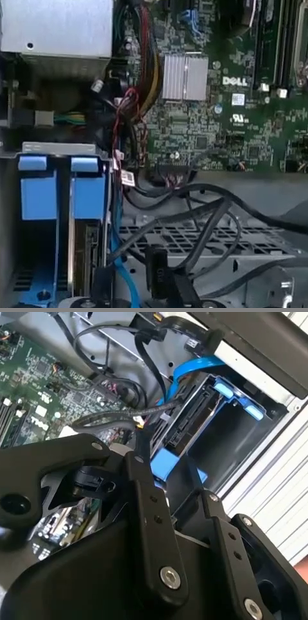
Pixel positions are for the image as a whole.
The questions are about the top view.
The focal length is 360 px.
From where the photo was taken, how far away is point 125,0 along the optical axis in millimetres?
291

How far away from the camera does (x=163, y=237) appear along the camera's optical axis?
34.2 cm

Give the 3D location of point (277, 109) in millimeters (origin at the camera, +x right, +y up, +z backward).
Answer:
(128, 46, -393)

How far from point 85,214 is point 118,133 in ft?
0.350

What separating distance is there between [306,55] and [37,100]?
0.277 metres

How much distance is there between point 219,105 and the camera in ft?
1.212

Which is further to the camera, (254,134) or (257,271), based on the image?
(254,134)

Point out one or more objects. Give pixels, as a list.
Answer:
- blue cable [134,300]
- disk wire [155,268]

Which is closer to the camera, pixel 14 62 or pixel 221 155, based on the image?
pixel 14 62

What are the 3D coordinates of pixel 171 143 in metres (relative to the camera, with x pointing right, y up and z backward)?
(0.016, 0.011, -0.368)

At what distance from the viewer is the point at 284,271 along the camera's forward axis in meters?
0.264

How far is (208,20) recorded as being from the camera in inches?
14.32

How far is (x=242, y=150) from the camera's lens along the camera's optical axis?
1.276 ft

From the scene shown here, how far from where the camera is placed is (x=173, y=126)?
0.367m

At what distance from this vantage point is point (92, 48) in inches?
7.97

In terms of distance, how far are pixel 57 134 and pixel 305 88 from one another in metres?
0.266

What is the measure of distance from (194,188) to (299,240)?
10.6 cm
